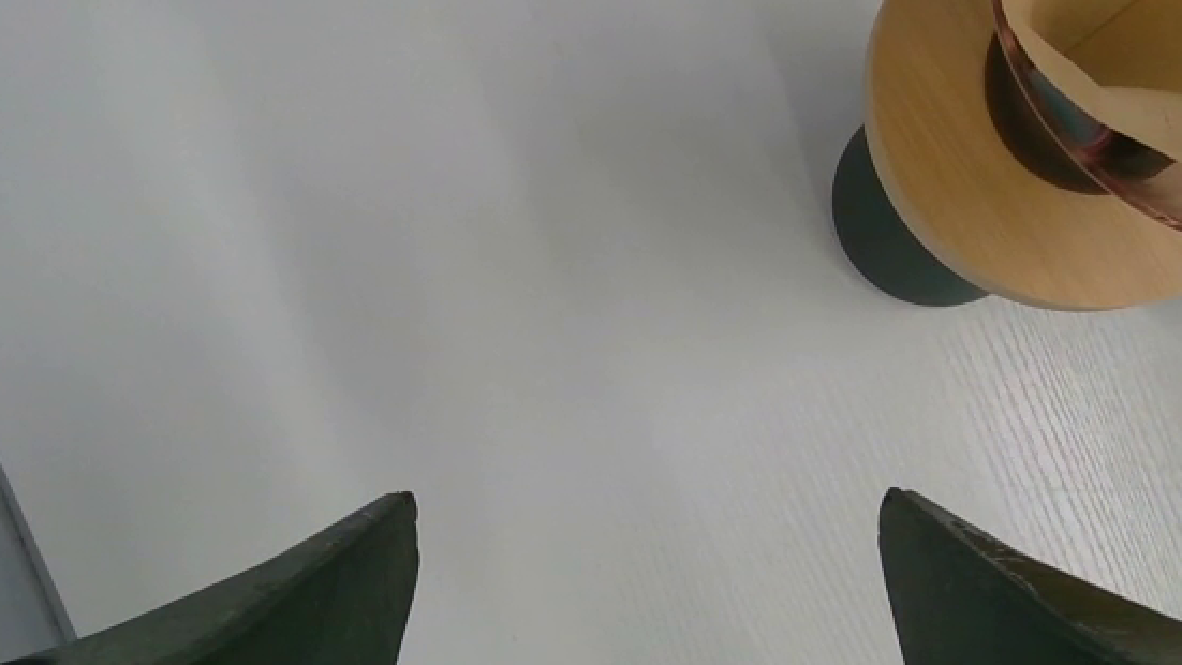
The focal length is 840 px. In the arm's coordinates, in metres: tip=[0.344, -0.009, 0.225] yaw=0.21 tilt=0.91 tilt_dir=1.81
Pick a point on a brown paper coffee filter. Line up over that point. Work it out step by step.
Brown paper coffee filter: at (1176, 7)
Where the gripper would land: (673, 463)
Offset right in the image ≈ 0.126 m
Offset up in the image ≈ 0.115 m
Image right, in the arm's axes = (cos(yaw), sin(yaw)) = (cos(0.21), sin(0.21)) = (0.978, 0.208)
Image up, in the arm's axes = (-sin(yaw), cos(yaw)) = (-0.208, 0.978)
Move = offset right × image right + offset up × image up = 0.126 × (0.978, 0.208) + 0.115 × (-0.208, 0.978) = (0.099, 0.139) m
Target = tip + move = (0.344, -0.009) + (0.099, 0.139) = (0.443, 0.130) m
Length of the move = √(0.099² + 0.139²) = 0.171 m
Lined up before the move (within 0.02 m)? 0.171 ≥ 0.02, so no
